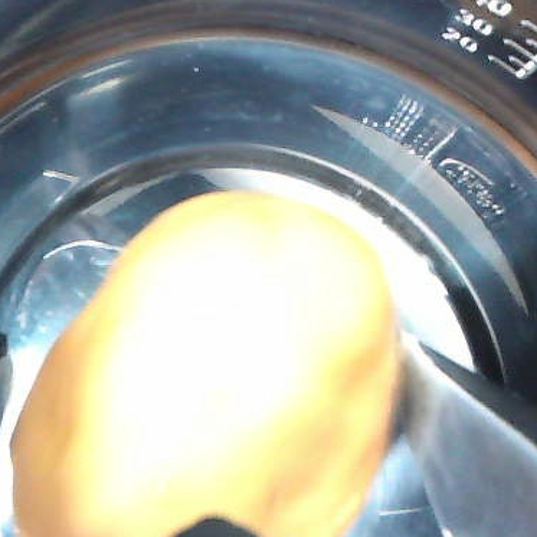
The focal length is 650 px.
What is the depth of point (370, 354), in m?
0.107
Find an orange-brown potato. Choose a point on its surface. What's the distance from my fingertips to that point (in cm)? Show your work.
Where the fingertips would meet: at (203, 350), depth ≈ 13.4 cm
Orange-brown potato: at (219, 385), depth ≈ 9.6 cm
Ahead = object depth − fingertip depth = 9.6 − 13.4 = -3.8 cm
Right of the fingertips ≈ 0.2 cm
Down from the fingertips ≈ -0.2 cm
Distance = √(ahead² + right² + down²) = √((-3.8)² + 0.2² + (-0.2)²) = 3.8 cm
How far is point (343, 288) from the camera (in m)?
0.106
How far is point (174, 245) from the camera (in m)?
0.106
